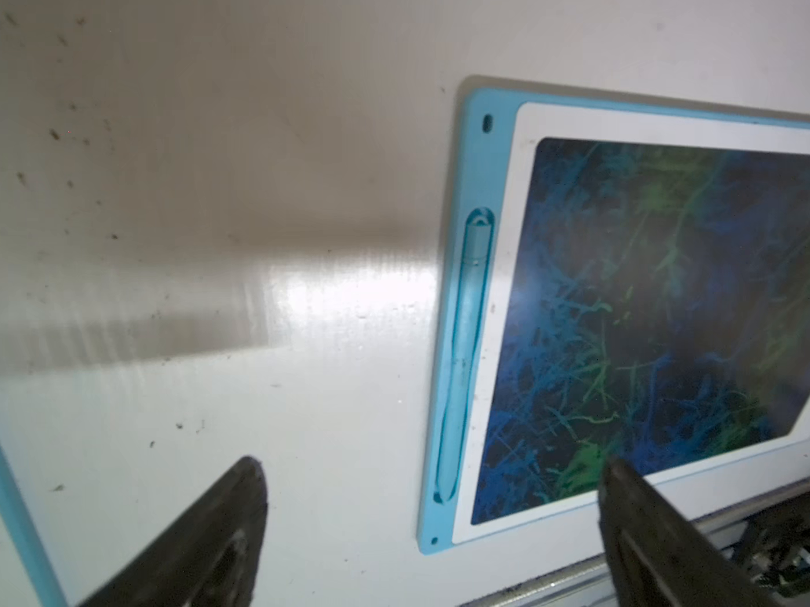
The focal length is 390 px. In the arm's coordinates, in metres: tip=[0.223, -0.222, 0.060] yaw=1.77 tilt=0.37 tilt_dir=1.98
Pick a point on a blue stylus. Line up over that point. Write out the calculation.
Blue stylus: pixel (464, 344)
Going straight down, the gripper lands at: (385, 358)
Error right in the picture ≈ 0.028 m
Error up in the picture ≈ 0.002 m
Picture right, in the arm's axes = (cos(yaw), sin(yaw)) = (cos(1.77), sin(1.77)) = (-0.198, 0.980)
Picture up, in the arm's axes = (-sin(yaw), cos(yaw)) = (-0.980, -0.198)
Move = error right × picture right + error up × picture up = 0.028 × (-0.198, 0.980) + 0.002 × (-0.980, -0.198) = (-0.008, 0.027) m
Target = tip + move = (0.223, -0.222) + (-0.008, 0.027) = (0.215, -0.195) m
Distance to move = √((-0.008)² + 0.027²) = 0.028 m
Lined up already (within 0.02 m)? 0.028 ≥ 0.02, so no
